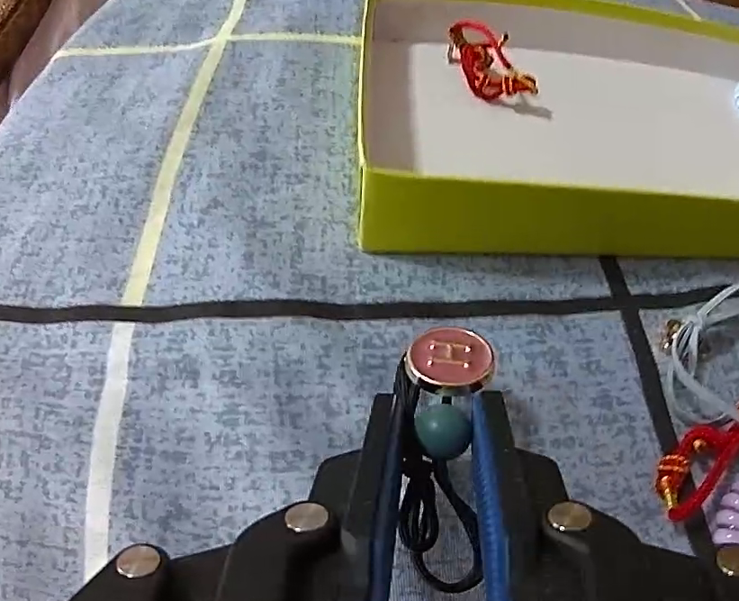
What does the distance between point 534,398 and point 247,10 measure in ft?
0.846

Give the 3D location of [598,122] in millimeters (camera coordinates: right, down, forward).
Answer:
(99, -78, 219)

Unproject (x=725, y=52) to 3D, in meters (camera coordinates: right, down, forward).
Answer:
(0.200, -0.141, 0.245)

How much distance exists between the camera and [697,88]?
0.244m

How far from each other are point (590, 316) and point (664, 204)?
0.042 meters

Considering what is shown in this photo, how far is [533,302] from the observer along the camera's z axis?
0.537ft

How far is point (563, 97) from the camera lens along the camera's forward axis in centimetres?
22.9

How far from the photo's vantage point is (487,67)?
0.225 m

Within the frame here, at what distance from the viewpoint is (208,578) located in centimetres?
7.4

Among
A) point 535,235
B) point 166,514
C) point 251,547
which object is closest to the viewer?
point 251,547

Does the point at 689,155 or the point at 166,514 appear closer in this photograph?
the point at 166,514

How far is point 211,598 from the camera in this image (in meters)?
0.070

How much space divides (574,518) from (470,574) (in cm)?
5.3

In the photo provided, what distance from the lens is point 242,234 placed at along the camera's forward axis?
17.7 centimetres

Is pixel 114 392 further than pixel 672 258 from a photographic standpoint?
No

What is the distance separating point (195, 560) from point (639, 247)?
160mm

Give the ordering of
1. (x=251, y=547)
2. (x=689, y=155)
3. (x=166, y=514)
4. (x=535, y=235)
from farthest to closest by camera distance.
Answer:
1. (x=689, y=155)
2. (x=535, y=235)
3. (x=166, y=514)
4. (x=251, y=547)

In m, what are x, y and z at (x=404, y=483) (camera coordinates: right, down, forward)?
(0.007, 0.042, 0.122)

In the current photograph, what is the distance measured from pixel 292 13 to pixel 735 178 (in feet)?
0.792

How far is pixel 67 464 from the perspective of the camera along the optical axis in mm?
128

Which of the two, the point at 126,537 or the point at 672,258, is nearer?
the point at 126,537

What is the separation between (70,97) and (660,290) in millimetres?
266

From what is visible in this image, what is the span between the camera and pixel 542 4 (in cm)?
23.9
